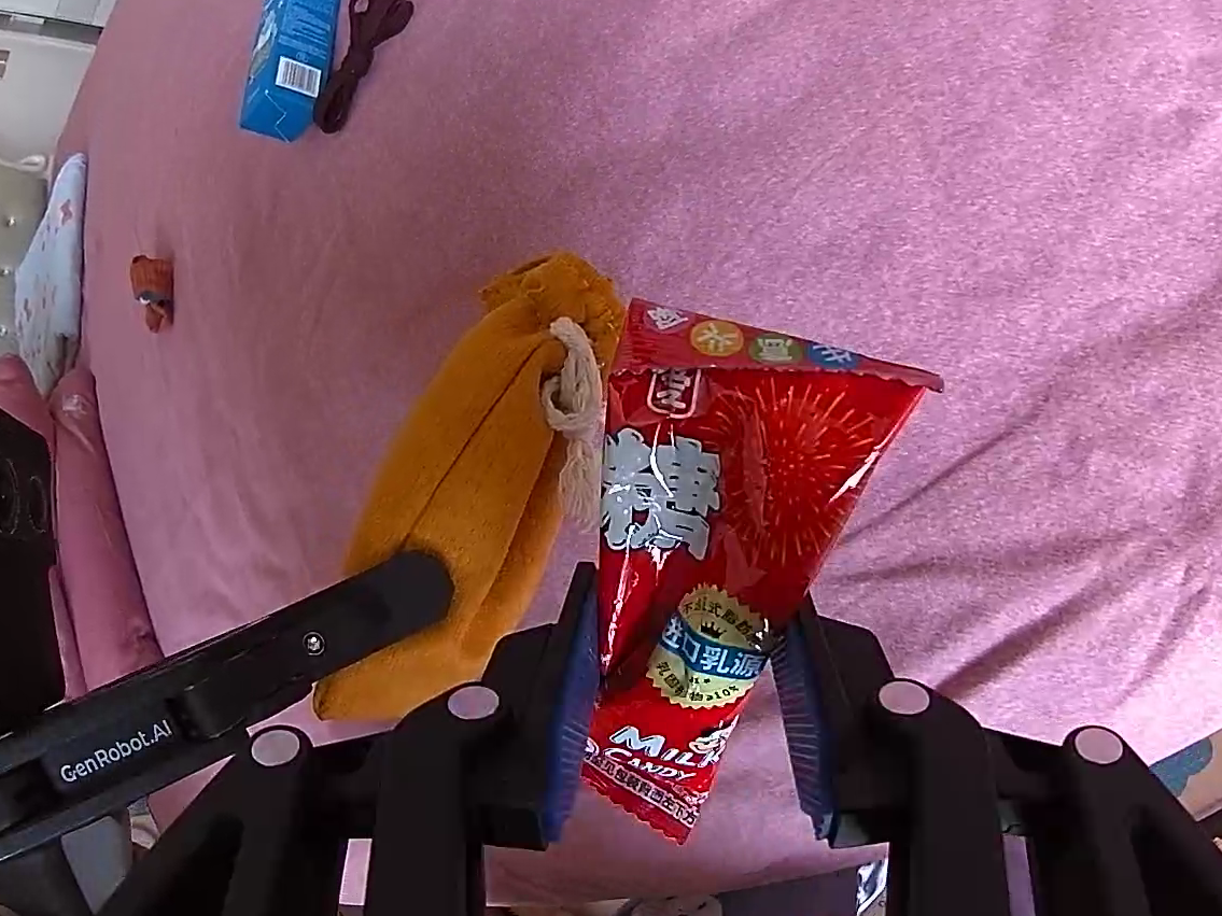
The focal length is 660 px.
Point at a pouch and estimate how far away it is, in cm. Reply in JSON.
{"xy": [469, 487], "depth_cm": 14.4}
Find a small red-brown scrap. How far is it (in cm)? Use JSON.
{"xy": [152, 290], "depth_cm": 51.5}
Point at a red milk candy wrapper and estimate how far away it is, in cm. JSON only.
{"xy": [728, 508], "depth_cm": 9.3}
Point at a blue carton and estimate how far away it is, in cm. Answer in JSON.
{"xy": [292, 34], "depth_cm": 31.9}
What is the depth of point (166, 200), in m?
0.548
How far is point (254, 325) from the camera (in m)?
0.419
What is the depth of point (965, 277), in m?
0.187
